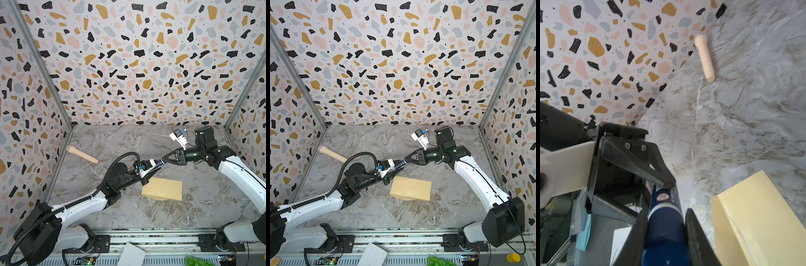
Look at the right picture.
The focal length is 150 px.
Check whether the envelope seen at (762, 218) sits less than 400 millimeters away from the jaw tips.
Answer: yes
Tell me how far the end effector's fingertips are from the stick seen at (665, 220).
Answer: approx. 1.5 centimeters
